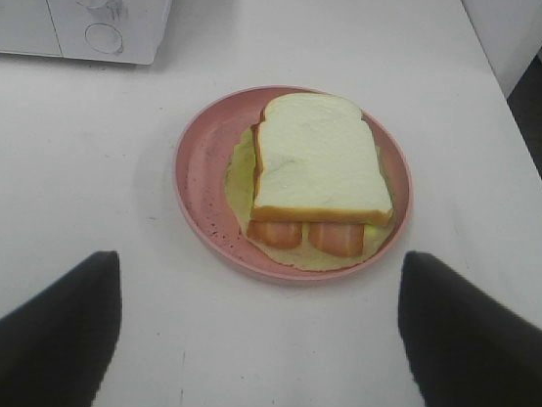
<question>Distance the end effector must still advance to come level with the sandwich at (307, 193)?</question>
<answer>Still 24.3 cm.</answer>
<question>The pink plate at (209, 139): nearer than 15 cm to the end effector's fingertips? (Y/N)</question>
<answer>N</answer>
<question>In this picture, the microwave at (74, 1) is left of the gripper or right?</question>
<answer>Left, as far as I can tell.</answer>
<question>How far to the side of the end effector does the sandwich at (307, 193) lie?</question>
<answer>Close to 3.9 cm to the right.</answer>
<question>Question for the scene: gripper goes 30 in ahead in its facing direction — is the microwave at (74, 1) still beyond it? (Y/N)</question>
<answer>N</answer>
